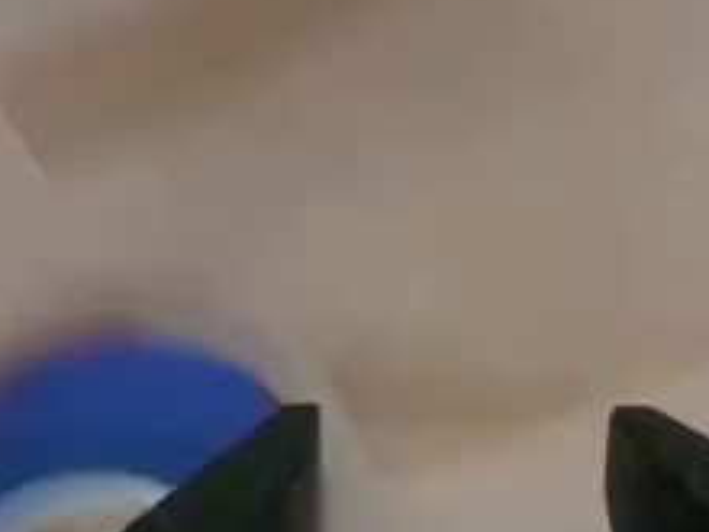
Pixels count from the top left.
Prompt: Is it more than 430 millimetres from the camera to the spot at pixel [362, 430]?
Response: No.

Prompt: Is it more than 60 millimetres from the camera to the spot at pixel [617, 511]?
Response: Yes.

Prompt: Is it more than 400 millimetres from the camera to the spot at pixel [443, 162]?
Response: No.

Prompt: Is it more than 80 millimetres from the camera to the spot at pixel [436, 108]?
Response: Yes.

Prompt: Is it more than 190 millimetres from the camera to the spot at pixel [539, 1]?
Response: No.

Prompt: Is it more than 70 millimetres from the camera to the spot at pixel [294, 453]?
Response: Yes.

